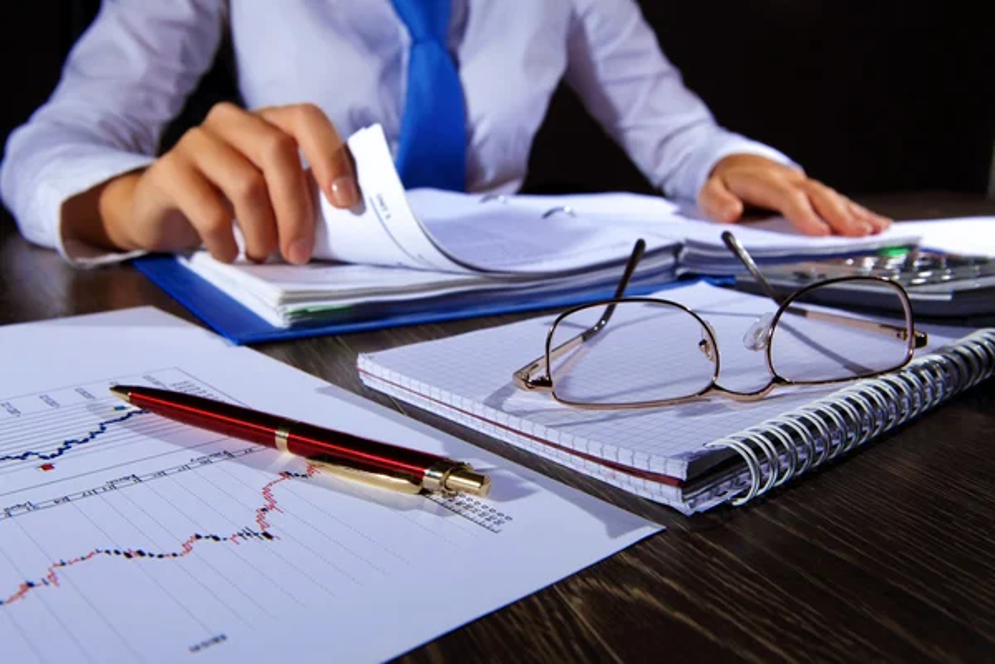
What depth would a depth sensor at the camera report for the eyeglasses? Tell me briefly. Roughly 0.471 m from the viewpoint.
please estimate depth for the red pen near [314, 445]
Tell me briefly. Approximately 0.381 m.
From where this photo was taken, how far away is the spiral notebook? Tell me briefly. 0.381 m or so.
